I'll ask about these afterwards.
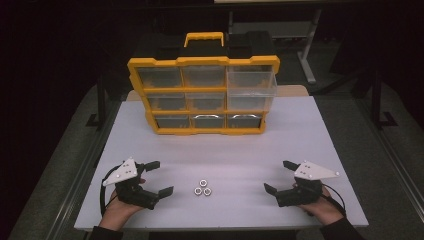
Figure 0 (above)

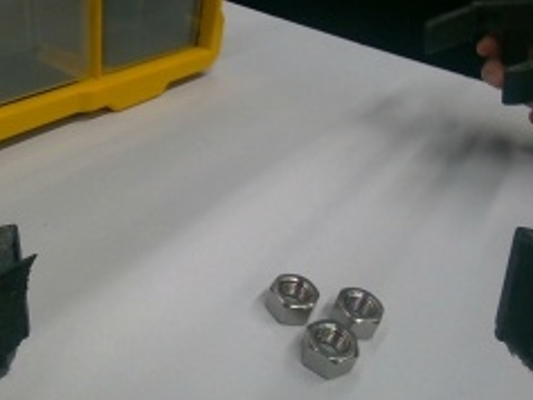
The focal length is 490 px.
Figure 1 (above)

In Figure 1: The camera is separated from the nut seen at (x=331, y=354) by 20 cm.
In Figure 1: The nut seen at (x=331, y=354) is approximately 2 cm in width.
